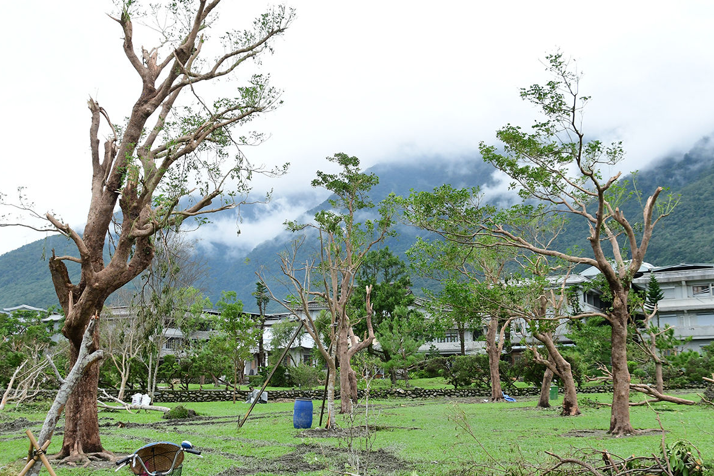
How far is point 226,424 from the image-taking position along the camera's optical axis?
54.0 feet

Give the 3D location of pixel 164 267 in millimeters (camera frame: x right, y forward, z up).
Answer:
(-4445, 13110, -690)

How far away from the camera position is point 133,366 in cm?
2616

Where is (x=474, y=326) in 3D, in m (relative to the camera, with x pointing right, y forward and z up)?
(3.52, 16.60, -2.64)

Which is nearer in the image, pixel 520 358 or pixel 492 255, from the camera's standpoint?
pixel 492 255

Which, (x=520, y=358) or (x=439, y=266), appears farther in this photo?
(x=520, y=358)

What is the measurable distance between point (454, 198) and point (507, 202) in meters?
55.7

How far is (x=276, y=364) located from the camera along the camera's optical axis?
13926mm

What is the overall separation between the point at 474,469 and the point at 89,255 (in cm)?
715

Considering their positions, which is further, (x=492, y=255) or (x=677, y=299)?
(x=677, y=299)

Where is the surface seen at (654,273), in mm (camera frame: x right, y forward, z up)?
(21988, 40679, -2645)

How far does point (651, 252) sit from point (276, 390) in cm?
4567

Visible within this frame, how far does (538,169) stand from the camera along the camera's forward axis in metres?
12.2

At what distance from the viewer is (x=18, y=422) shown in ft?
54.4

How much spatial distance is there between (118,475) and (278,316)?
42.3 metres

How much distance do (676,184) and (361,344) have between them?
249 feet

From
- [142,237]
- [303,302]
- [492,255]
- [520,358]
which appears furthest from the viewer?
[520,358]

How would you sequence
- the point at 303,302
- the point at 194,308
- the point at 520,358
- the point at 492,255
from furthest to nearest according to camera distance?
the point at 194,308 > the point at 520,358 > the point at 492,255 > the point at 303,302

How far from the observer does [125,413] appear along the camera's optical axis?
66.2 feet

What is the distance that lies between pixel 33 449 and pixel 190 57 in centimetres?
908

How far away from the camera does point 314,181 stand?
62.9ft

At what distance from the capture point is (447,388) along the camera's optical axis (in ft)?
96.4

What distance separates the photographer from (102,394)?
74.3 ft
